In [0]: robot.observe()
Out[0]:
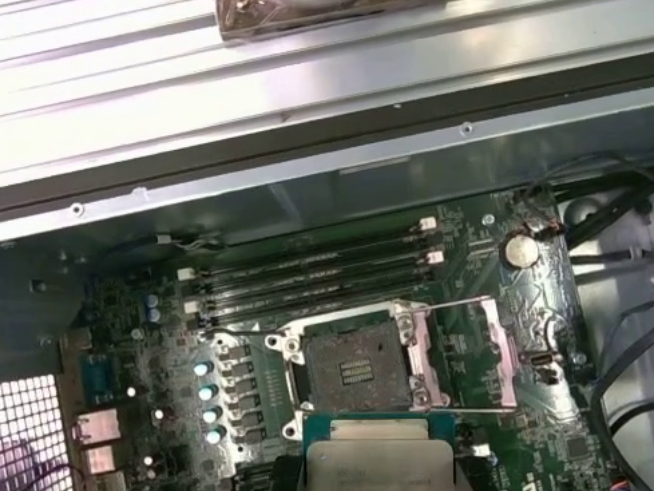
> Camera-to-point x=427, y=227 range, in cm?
Close to 31.4 centimetres.
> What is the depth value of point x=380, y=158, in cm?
That's 18.5 centimetres.
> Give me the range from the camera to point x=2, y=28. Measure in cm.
Roughly 38.6 centimetres from the viewpoint.
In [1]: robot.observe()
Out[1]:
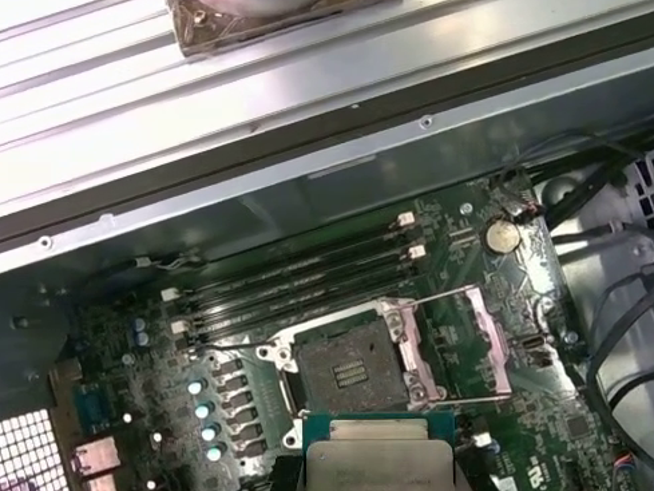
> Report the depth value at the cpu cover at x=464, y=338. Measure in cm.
I'd estimate 31.8 centimetres.
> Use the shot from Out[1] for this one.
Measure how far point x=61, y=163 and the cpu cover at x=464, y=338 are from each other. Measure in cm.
Looks like 29.3 centimetres.
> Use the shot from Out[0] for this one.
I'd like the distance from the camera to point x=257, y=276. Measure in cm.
33.0 centimetres, roughly.
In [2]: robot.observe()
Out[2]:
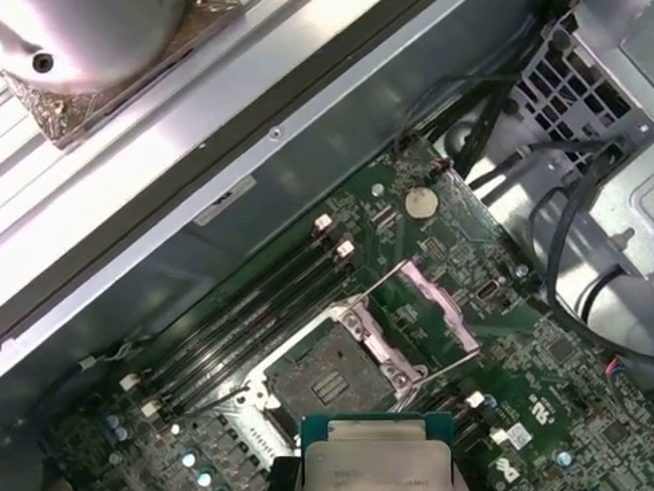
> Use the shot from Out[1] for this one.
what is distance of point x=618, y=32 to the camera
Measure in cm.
About 18.3 centimetres.
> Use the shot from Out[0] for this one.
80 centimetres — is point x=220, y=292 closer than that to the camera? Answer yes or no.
yes
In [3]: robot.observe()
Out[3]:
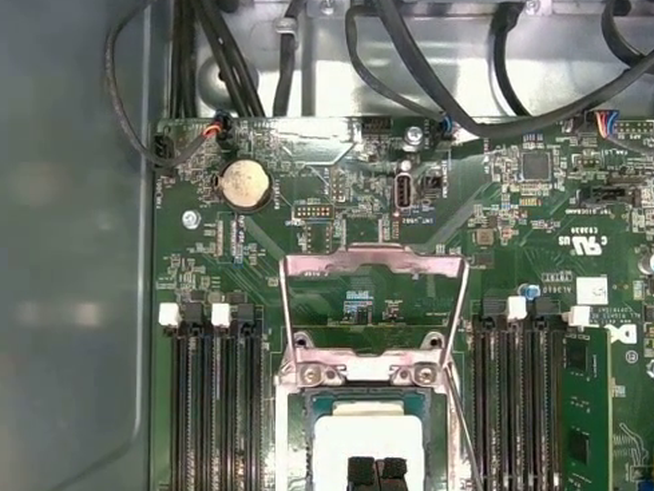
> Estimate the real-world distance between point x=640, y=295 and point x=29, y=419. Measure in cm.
Around 22.6 centimetres, point to point.
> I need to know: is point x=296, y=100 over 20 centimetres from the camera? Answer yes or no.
yes
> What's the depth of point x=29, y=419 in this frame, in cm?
14.4 centimetres, roughly.
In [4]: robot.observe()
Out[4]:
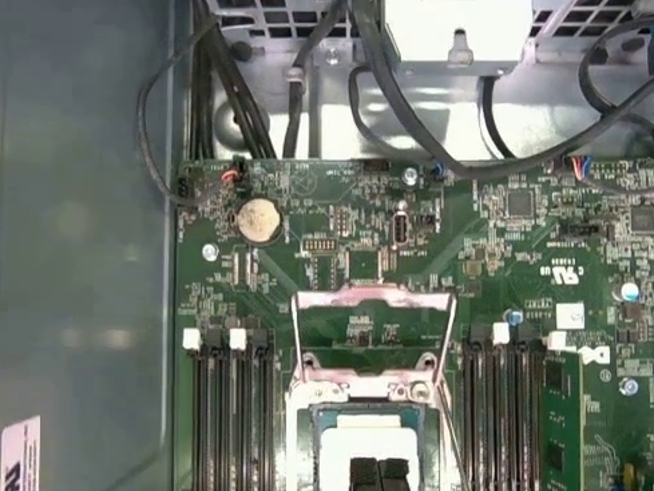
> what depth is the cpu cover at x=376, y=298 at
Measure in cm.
It's 24.5 centimetres away.
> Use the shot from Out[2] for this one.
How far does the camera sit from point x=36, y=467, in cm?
Its depth is about 27.2 centimetres.
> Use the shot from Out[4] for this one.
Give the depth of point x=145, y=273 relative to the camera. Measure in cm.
Its depth is about 22.4 centimetres.
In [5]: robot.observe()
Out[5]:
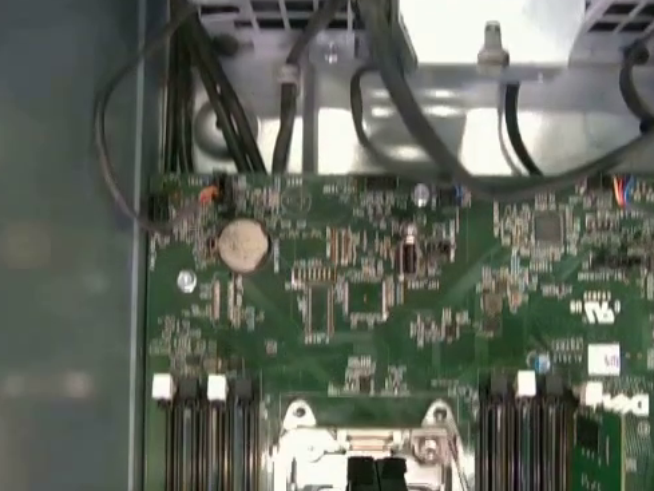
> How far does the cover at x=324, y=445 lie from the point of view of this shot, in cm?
Roughly 20.2 centimetres.
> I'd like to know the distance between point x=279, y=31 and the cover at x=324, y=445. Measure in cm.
It comes to 17.2 centimetres.
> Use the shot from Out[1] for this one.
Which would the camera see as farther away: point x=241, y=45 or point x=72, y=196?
Point x=241, y=45 is further.
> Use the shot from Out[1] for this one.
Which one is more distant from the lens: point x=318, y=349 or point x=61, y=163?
Point x=61, y=163 is more distant.
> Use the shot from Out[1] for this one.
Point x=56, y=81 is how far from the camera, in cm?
The camera is 38.0 centimetres from point x=56, y=81.
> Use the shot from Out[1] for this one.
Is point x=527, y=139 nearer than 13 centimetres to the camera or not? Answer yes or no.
no
